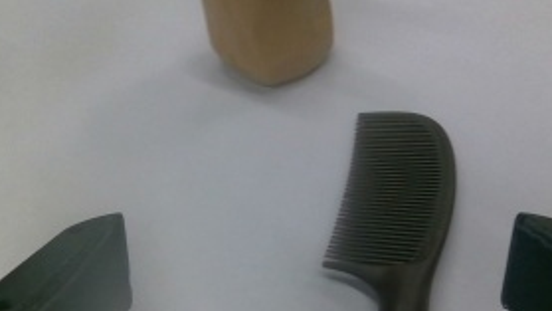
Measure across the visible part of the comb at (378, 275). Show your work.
Real size ≈ 4.4 cm
Edges: (326, 268), (430, 283)
Size in pixels = √((430 - 326)² + (283 - 268)²) = 105 px
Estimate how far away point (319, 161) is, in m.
0.23
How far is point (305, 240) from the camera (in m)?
0.20
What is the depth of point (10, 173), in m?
0.27
